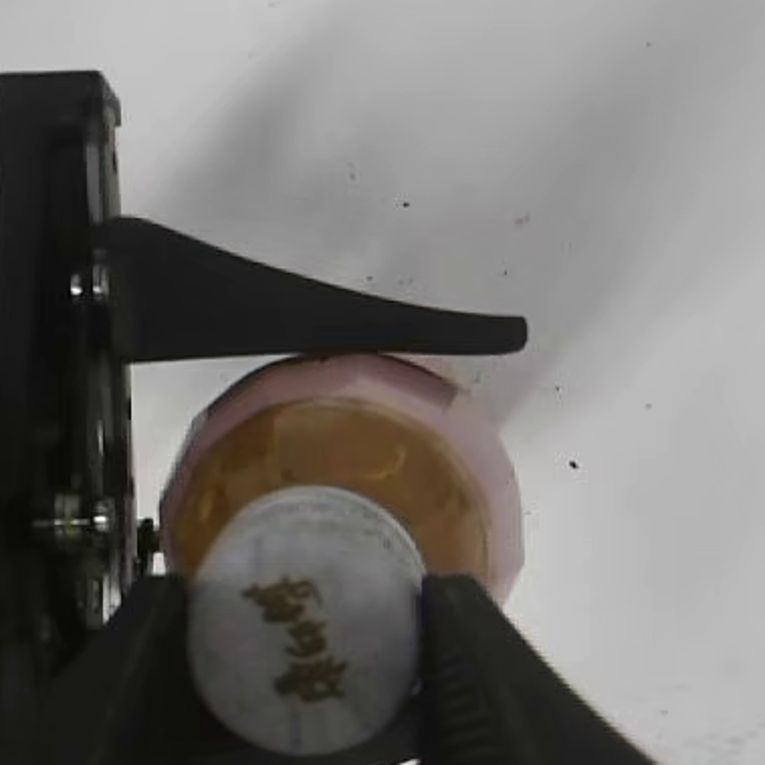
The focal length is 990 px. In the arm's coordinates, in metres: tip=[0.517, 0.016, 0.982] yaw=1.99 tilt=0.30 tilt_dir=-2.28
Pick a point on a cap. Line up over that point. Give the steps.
Cap: pixel (309, 646)
Where the gripper would land: (308, 655)
Offset right in the picture: about 0.002 m
Offset up in the picture: about 0.008 m
Picture right, in the arm's axes = (cos(yaw), sin(yaw)) = (cos(1.99), sin(1.99)) = (-0.407, 0.913)
Picture up, in the arm's axes = (-sin(yaw), cos(yaw)) = (-0.913, -0.407)
Move = offset right * picture right + offset up * picture up = 0.002 * (-0.407, 0.913) + 0.008 * (-0.913, -0.407) = (-0.008, -0.001) m
Goal = tip + move = (0.517, 0.016) + (-0.008, -0.001) = (0.509, 0.015) m
Length of the move = sqrt((-0.008)^2 + (-0.001)^2) = 0.008 m
Lined up before the move (within 0.02 m)? 0.008 < 0.02, so yes
